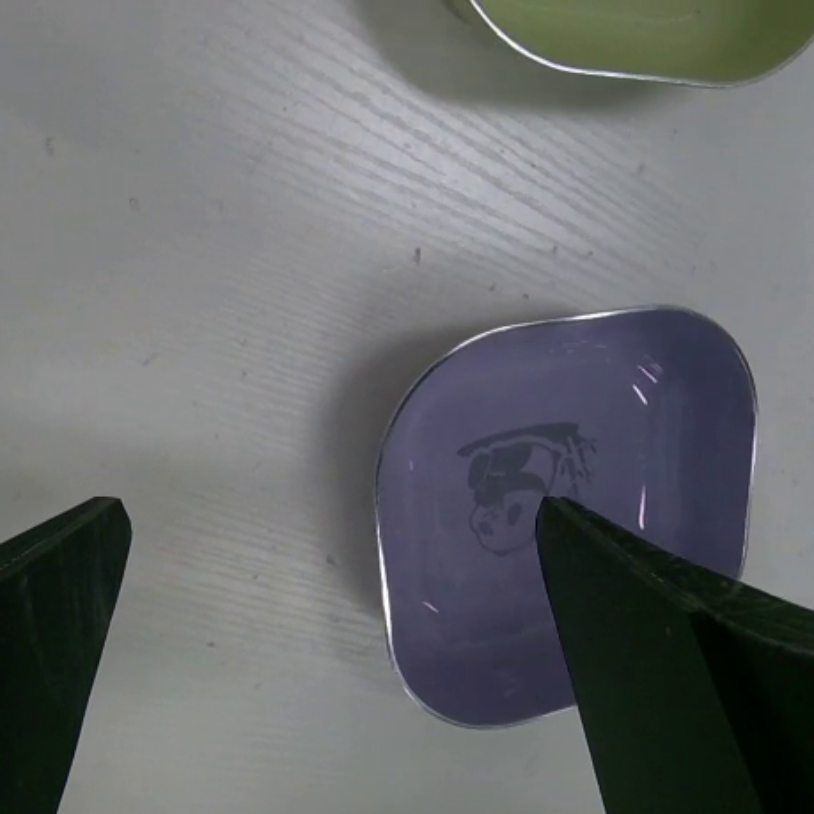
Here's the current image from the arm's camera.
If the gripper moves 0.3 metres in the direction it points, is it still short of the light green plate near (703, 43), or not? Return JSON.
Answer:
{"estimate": false}
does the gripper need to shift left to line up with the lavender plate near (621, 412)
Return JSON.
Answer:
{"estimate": false}
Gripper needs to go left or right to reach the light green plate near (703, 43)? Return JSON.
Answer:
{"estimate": "right"}
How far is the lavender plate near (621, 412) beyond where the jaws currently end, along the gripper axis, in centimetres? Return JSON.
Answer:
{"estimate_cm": 9.0}
